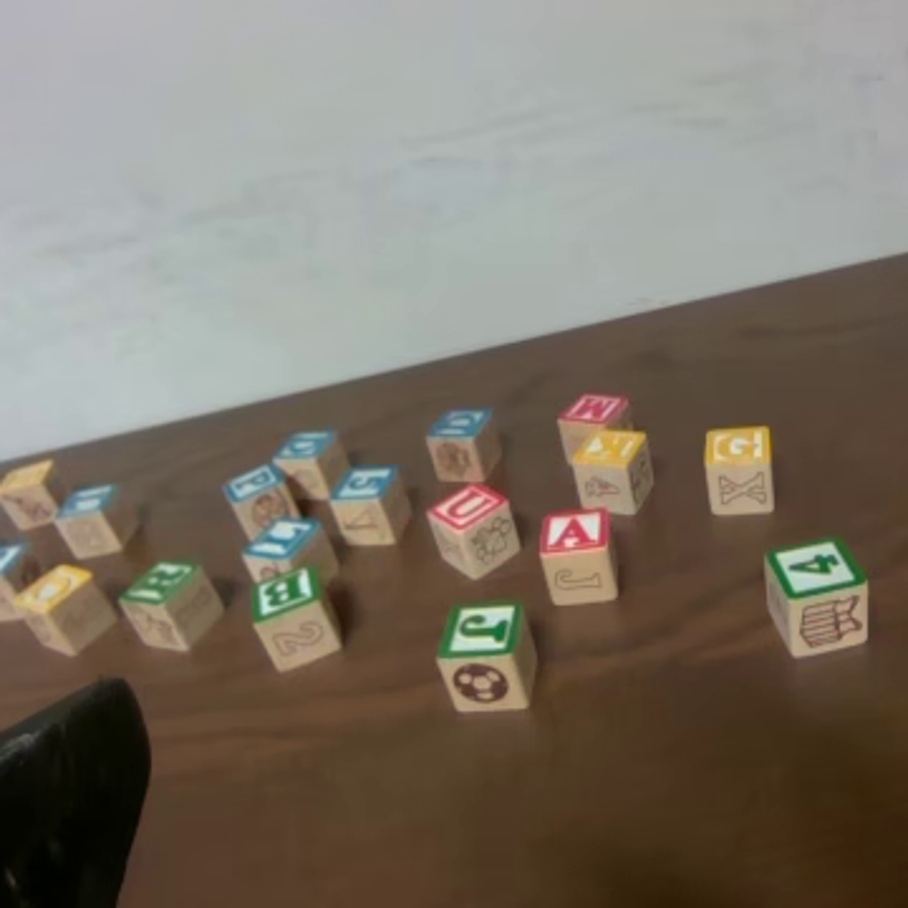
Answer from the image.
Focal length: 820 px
> If the robot kept only the left half of the image, would the block at (815, 576) still be visible?
no
> Does the block at (815, 576) lie within pixel columns 0 to width / 2?
no
